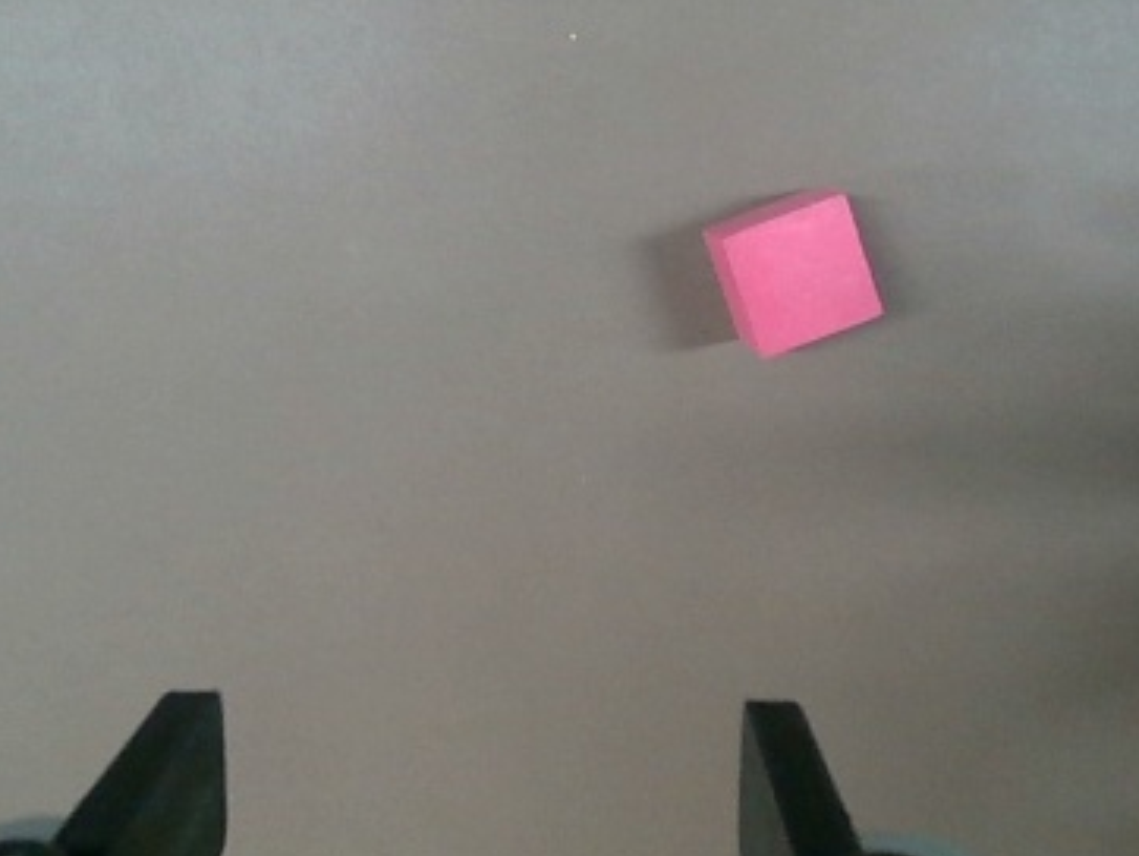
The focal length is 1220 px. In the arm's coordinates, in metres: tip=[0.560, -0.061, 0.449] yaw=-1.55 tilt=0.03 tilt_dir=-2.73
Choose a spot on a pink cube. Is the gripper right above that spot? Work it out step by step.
Pink cube: at (794, 275)
Going straight down, the gripper lands at: (529, 356)
Error right in the image ≈ 0.122 m
Error up in the image ≈ 0.042 m
Image right, in the arm's axes = (cos(yaw), sin(yaw)) = (cos(-1.55), sin(-1.55)) = (0.021, -1.000)
Image up, in the arm's axes = (-sin(yaw), cos(yaw)) = (1.000, 0.021)
Move = error right * image right + error up * image up = 0.122 * (0.021, -1.000) + 0.042 * (1.000, 0.021) = (0.045, -0.121) m
Goal = tip + move = (0.560, -0.061) + (0.045, -0.121) = (0.605, -0.182) m
Length of the move = sqrt(0.045^2 + (-0.121)^2) = 0.129 m
Lined up (within 0.02 m)? 0.129 >= 0.02, so no
